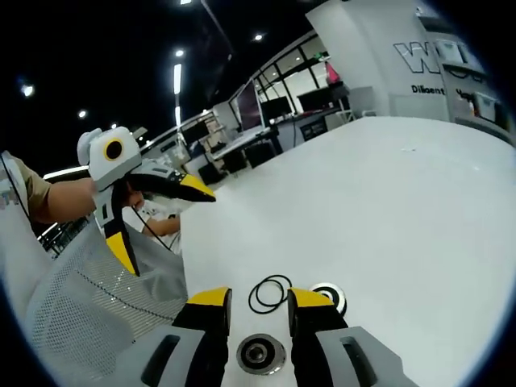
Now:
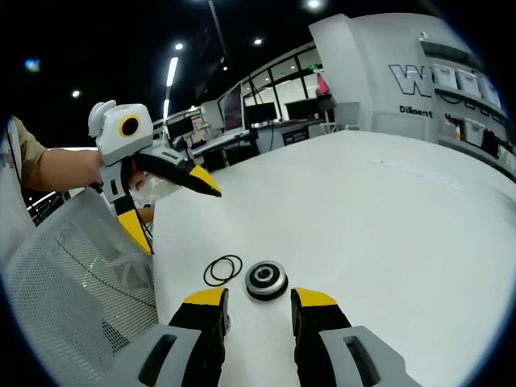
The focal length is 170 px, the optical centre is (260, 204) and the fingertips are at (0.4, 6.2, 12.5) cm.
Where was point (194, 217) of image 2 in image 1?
[220, 226]
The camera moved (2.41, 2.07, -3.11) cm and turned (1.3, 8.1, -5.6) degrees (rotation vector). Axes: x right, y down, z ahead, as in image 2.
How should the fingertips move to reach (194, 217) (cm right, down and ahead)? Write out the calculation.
In image 1: (220, 226)
Lens distortion: small
Without the rotation = (220, 226) rotated by (-1.3, -8.1, 5.6) degrees = (191, 226)
Shift in y = 226 − 217 = 9 px, too small to triangulate
Estimated depth ≈ 35.0 cm
Right of the camera ≈ -14.2 cm
Down from the camera ≈ 2.9 cm
From the fingertips = (right, down, depth) − fingertips = (-14.2, 2.9, 35.0) − (0.4, 6.2, 12.5) = (-14.6, -3.3, 22.5) cm
Is that point where the fingertips would close? no
